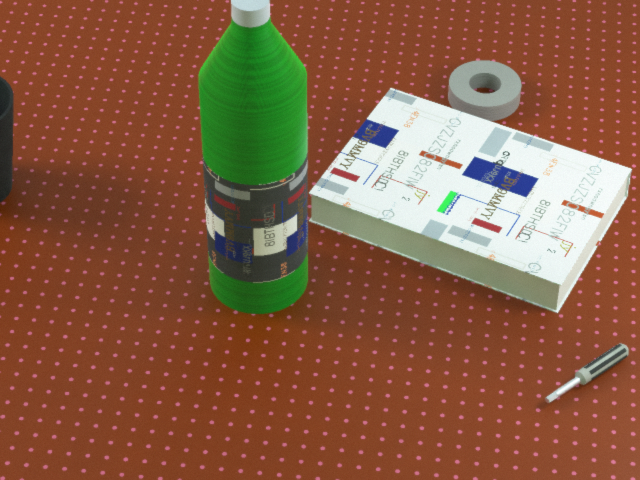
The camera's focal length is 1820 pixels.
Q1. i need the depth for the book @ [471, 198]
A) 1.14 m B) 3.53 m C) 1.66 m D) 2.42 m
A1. C

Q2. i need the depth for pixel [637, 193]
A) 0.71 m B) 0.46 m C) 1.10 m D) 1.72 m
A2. D

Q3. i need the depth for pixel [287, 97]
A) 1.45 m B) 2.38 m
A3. A

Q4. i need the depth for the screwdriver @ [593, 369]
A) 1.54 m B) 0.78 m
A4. A

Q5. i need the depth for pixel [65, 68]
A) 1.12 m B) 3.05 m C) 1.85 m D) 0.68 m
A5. C

